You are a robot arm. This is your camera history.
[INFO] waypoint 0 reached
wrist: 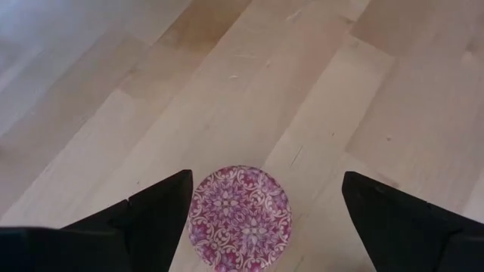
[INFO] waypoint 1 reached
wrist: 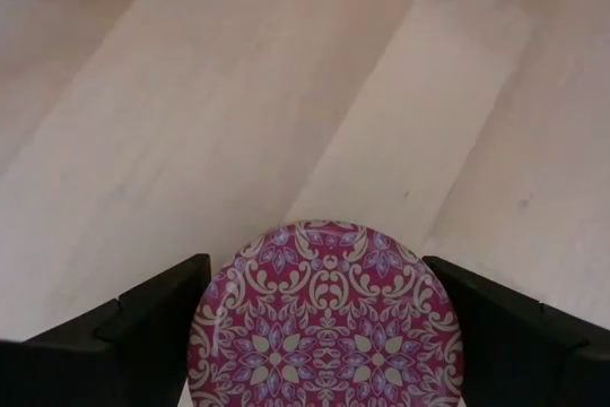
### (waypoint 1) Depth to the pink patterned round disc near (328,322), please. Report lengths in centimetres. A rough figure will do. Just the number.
8

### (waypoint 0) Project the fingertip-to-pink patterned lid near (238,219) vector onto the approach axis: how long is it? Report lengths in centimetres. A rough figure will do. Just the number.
2

